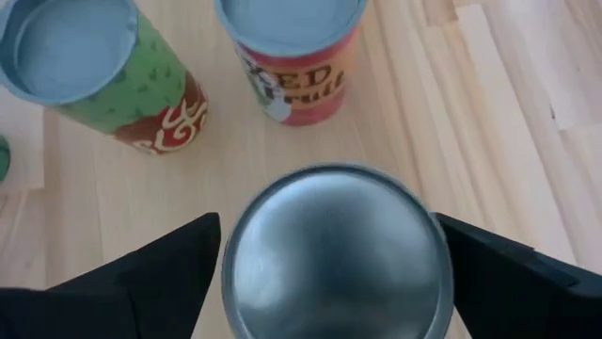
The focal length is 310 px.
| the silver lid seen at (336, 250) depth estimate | 0.085 meters |
